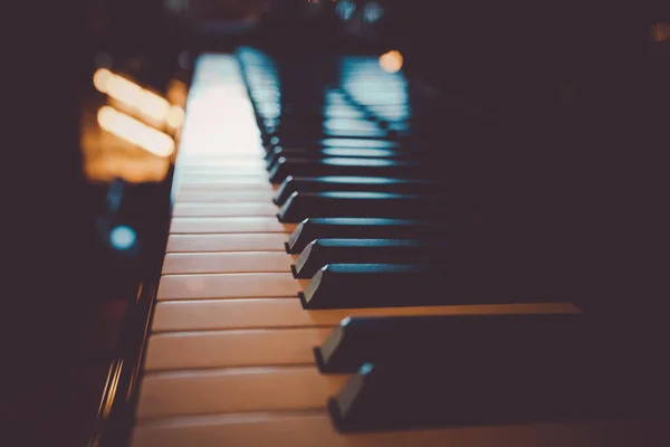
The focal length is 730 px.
Need depth of the white piano key at (306, 319) from the camera. I need it in cm. Number only.
26.1
Need depth of the black piano key at (442, 336) from the camera. I need it in cm. Number only.
23.7
Need depth of the surface at (643, 222) from the camera. I need it in cm. Number only.
26.0
Need depth of the surface at (660, 104) from the camera. I need it in cm. Number only.
25.7
Need depth of the surface at (296, 331) from the camera. I need it in cm. Number only.
25.4
